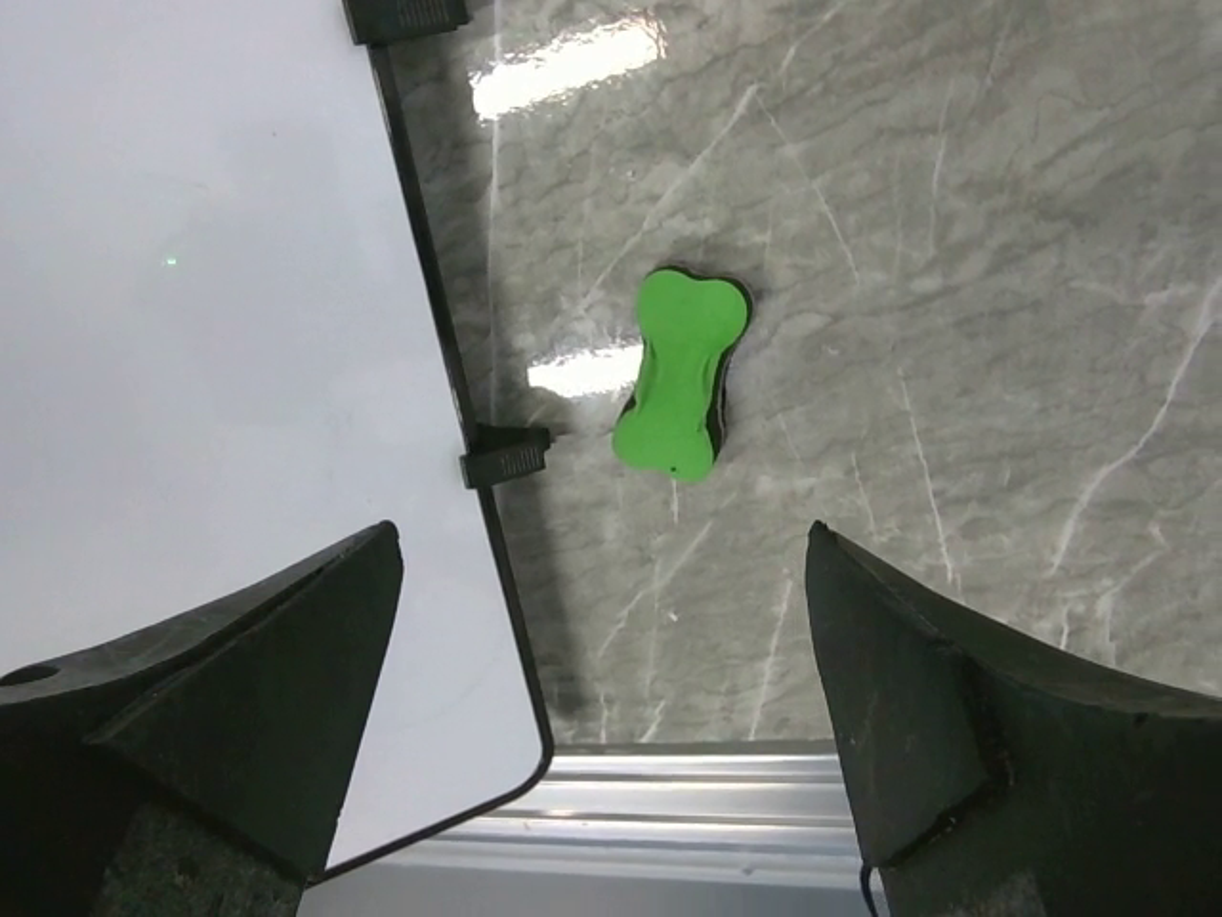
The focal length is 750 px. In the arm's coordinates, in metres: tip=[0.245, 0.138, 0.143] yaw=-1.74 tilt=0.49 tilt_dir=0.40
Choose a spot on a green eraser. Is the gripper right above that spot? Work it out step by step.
Green eraser: pixel (694, 316)
Where the gripper would land: (708, 362)
Gap right in the picture ≈ -0.006 m
Gap up in the picture ≈ 0.015 m
Picture right, in the arm's axes = (cos(yaw), sin(yaw)) = (cos(-1.74), sin(-1.74)) = (-0.168, -0.986)
Picture up, in the arm's axes = (-sin(yaw), cos(yaw)) = (0.986, -0.168)
Move = gap right * picture right + gap up * picture up = -0.006 * (-0.168, -0.986) + 0.015 * (0.986, -0.168) = (0.016, 0.003) m
Goal = tip + move = (0.245, 0.138) + (0.016, 0.003) = (0.261, 0.141) m
Length of the move = sqrt(0.016^2 + 0.003^2) = 0.016 m
Lined up (within 0.02 m)? 0.016 < 0.02, so yes
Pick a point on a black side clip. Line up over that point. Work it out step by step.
Black side clip: pixel (506, 453)
Where the gripper would land: (708, 362)
Gap right in the picture ≈ -0.071 m
Gap up in the picture ≈ -0.040 m
Picture right, in the arm's axes = (cos(yaw), sin(yaw)) = (cos(-1.74), sin(-1.74)) = (-0.168, -0.986)
Picture up, in the arm's axes = (-sin(yaw), cos(yaw)) = (0.986, -0.168)
Move = gap right * picture right + gap up * picture up = -0.071 * (-0.168, -0.986) + (-0.040) * (0.986, -0.168) = (-0.028, 0.077) m
Goal = tip + move = (0.245, 0.138) + (-0.028, 0.077) = (0.217, 0.215) m
Length of the move = sqrt((-0.028)^2 + 0.077^2) = 0.082 m
Lined up to begin with (within 0.02 m)? 0.082 >= 0.02, so no
